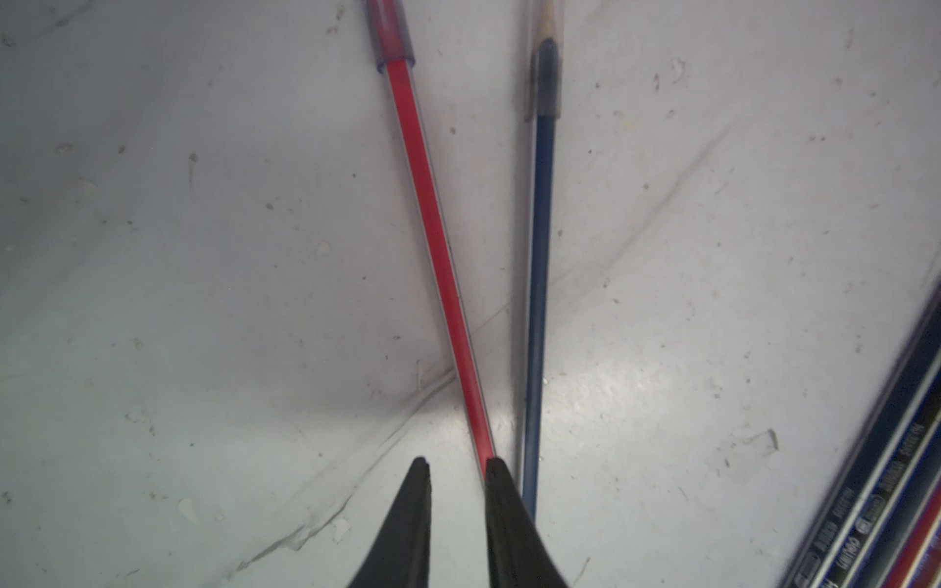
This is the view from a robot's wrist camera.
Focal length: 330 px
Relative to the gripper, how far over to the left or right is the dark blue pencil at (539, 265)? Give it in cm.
2.4 cm to the right, approximately.
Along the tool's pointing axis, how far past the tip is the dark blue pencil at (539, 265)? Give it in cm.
The dark blue pencil at (539, 265) is 3.3 cm ahead.
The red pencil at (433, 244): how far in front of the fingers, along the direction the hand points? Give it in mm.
Approx. 33 mm.
